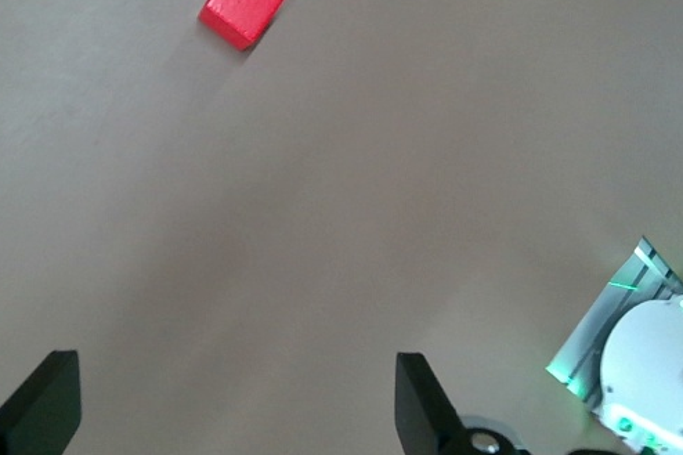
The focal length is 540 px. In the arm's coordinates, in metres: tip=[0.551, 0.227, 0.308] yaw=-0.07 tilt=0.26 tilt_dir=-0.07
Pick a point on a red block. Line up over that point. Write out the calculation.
Red block: at (245, 0)
Where the gripper would land: (168, 206)
Gap right in the picture ≈ 0.063 m
Gap up in the picture ≈ 0.167 m
Picture right, in the arm's axes = (cos(yaw), sin(yaw)) = (cos(-0.07), sin(-0.07)) = (0.998, -0.070)
Picture up, in the arm's axes = (-sin(yaw), cos(yaw)) = (0.070, 0.998)
Move = gap right × picture right + gap up × picture up = 0.063 × (0.998, -0.070) + 0.167 × (0.070, 0.998) = (0.075, 0.162) m
New position = tip + move = (0.551, 0.227) + (0.075, 0.162) = (0.626, 0.389) m
Length of the move = √(0.075² + 0.162²) = 0.179 m
Lined up to begin with (within 0.02 m)? 0.179 ≥ 0.02, so no
